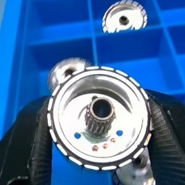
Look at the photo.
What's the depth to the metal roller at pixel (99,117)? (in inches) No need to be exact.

~3 in

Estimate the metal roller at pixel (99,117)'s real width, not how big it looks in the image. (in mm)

~35 mm

